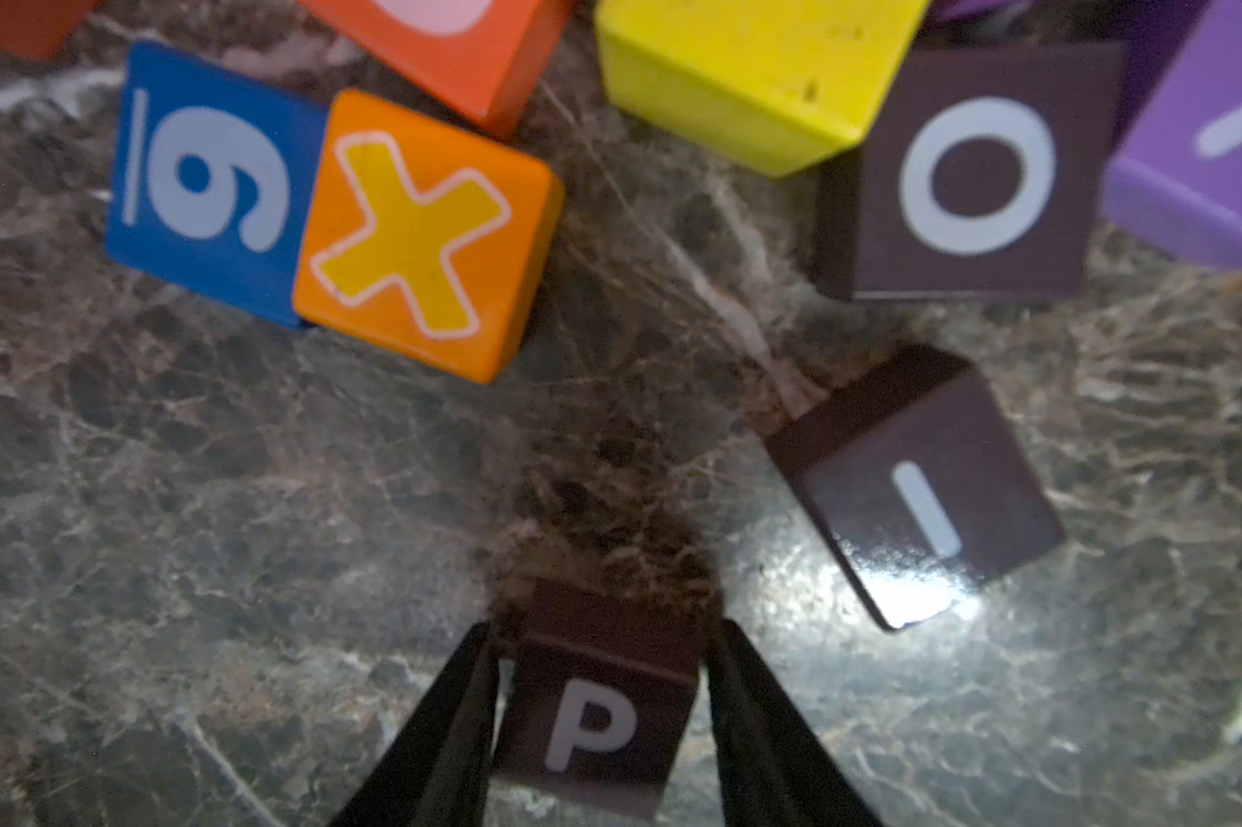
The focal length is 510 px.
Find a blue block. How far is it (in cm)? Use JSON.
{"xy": [217, 159], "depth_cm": 6.9}
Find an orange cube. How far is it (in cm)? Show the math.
Pixel: (434, 209)
Endpoints: (381, 345), (460, 131)
Apparent size = sqrt((460 - 381)**2 + (345 - 131)**2) = 228 px
True size ~ 2.8 cm
Depth = focal length * true size / apparent size = 510 * 2.8 / 228 = 6.3 cm
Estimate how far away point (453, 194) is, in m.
0.064
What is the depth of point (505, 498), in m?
0.093
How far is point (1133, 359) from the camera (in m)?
0.082
